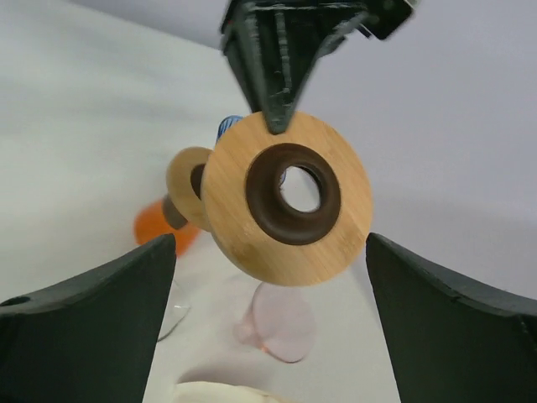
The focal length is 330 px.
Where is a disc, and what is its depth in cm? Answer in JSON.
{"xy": [284, 245], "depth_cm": 20.8}
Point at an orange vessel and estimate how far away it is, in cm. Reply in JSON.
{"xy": [159, 218], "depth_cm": 45.6}
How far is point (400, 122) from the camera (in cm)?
71.7
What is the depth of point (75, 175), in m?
0.437
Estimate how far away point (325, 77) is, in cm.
81.7
